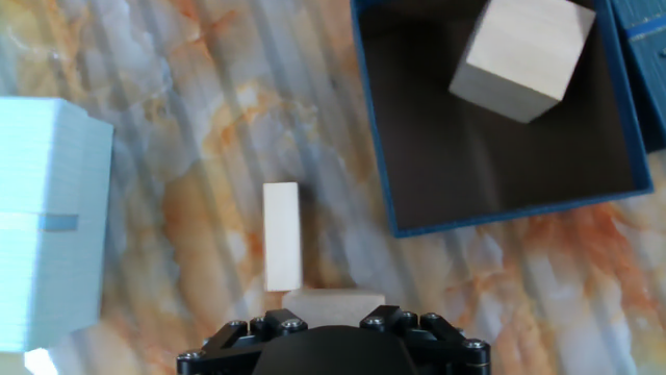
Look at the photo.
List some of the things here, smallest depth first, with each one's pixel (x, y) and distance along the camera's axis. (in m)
1. white wooden cube: [519, 60]; 0.279 m
2. white wooden cube: [55, 157]; 0.281 m
3. dark blue open box: [445, 161]; 0.336 m

